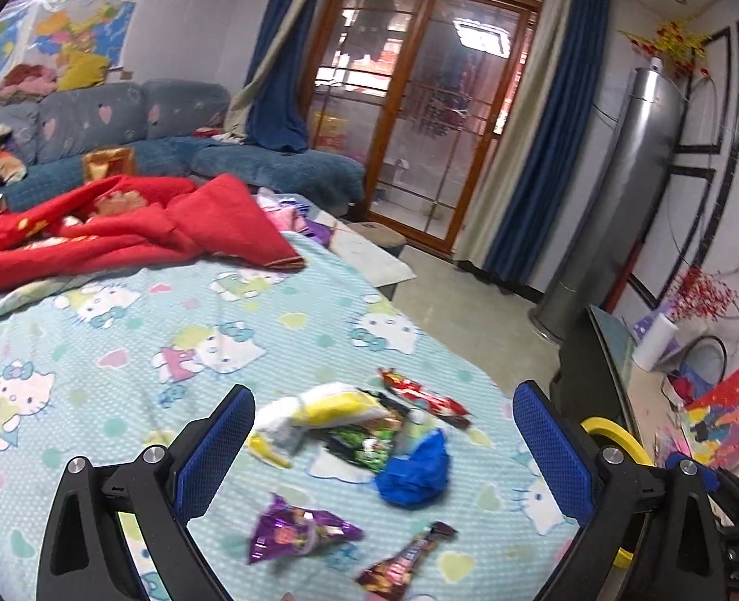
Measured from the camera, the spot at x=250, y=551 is 0.136 m away.
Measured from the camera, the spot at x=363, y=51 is 2.023 m away.
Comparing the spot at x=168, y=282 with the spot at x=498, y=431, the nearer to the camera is the spot at x=498, y=431.
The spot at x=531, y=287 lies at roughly 2.039 m from the camera.
